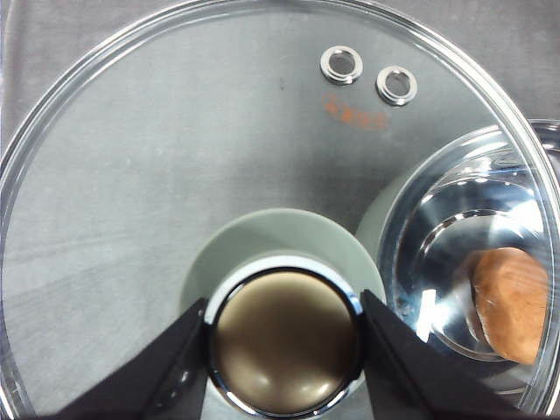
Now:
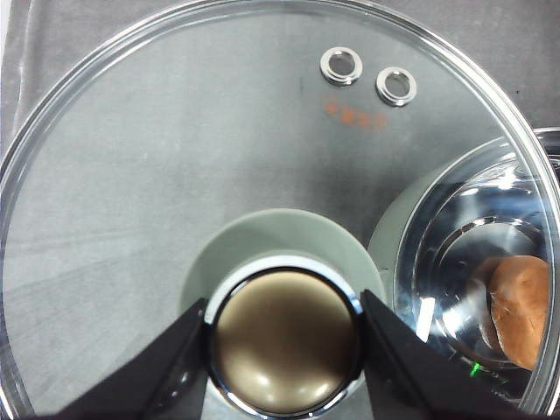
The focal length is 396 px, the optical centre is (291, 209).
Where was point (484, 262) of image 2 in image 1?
[467, 256]
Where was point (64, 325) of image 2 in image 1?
[53, 333]
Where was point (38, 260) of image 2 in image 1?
[24, 270]
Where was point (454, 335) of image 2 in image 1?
[441, 330]
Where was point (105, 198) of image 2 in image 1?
[89, 205]
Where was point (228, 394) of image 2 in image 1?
moved
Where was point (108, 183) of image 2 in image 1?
[92, 190]
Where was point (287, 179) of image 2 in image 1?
[271, 180]
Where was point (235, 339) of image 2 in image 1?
moved
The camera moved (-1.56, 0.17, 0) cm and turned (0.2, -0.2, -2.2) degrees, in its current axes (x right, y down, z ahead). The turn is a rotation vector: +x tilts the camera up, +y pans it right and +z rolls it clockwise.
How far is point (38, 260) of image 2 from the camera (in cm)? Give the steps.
Match in image 1: (24, 270)
Lens distortion: small
With the camera's turn undone = (24, 270) rotated by (-0.2, 0.2, 2.2) degrees = (24, 261)
Disparity in x = 24 - 38 = -14 px
Pixels from centre = 24 - 291 = -267 px
Depth = (focal length * move right - pixels from centre * move ahead) / disparity = (396 * (-1.56) - (-267) * 0) / (-14) = (-617.76 - 0) / (-14) = -617.76 / (-14) = 44.1 cm
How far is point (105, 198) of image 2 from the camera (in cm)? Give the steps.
Match in image 1: (89, 205)
Lens distortion: small
With the camera's turn undone = (89, 205) rotated by (-0.2, 0.2, 2.2) degrees = (91, 199)
Disparity in x = 91 - 105 = -14 px
Pixels from centre = 91 - 291 = -200 px
Depth = (focal length * move right - pixels from centre * move ahead) / disparity = (396 * (-1.56) - (-200) * 0) / (-14) = (-617.76 - 0) / (-14) = -617.76 / (-14) = 44.1 cm
